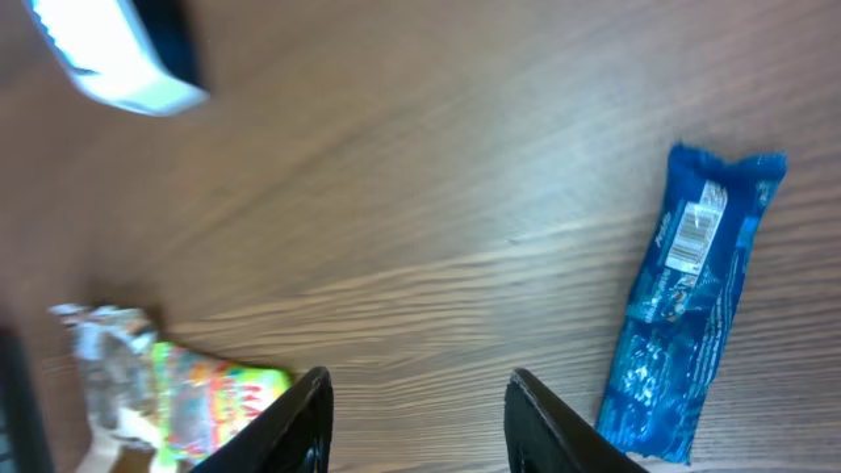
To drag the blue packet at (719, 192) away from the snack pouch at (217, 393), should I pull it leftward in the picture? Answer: no
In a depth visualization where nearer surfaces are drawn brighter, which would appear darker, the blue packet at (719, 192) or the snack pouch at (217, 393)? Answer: the snack pouch
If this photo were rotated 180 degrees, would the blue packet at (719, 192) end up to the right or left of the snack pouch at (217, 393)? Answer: left
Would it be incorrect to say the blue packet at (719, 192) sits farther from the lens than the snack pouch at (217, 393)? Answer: yes
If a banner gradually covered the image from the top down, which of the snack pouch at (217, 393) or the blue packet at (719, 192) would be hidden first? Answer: the blue packet
